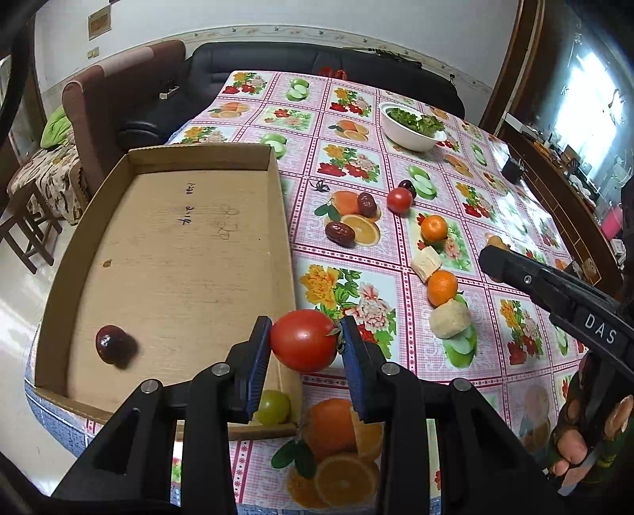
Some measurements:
greater camera distance (the spot at pixel x=470, y=193, the spot at pixel x=491, y=175)	spot at pixel x=491, y=175
dist the spot at pixel x=392, y=288 to the spot at pixel x=470, y=193 (meters)	0.297
depth to the spot at pixel x=392, y=288 (meters)	0.225
line length the spot at pixel x=117, y=377 to the spot at pixel x=266, y=435 (meters)	0.125
distance camera to the spot at pixel x=117, y=377 (meters)	0.129
the spot at pixel x=188, y=140 camera depth (meters)	0.335
sensor-to-spot at pixel x=266, y=435 distance (meters)	0.106
